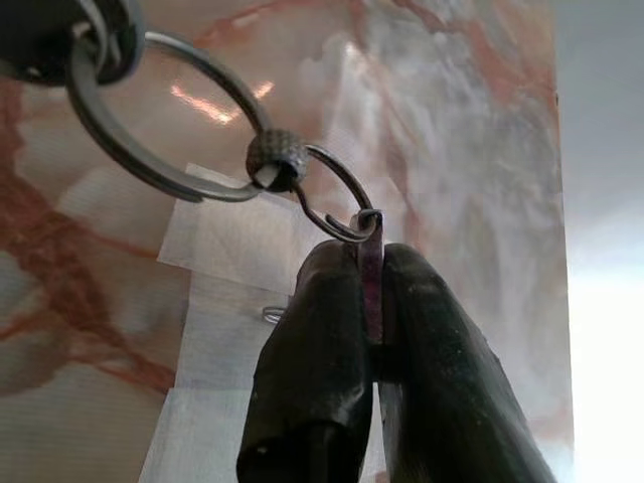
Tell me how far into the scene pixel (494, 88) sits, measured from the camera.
Close to 11.4 inches.

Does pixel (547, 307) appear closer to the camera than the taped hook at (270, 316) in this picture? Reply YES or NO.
NO

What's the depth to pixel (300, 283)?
Close to 3.1 inches.

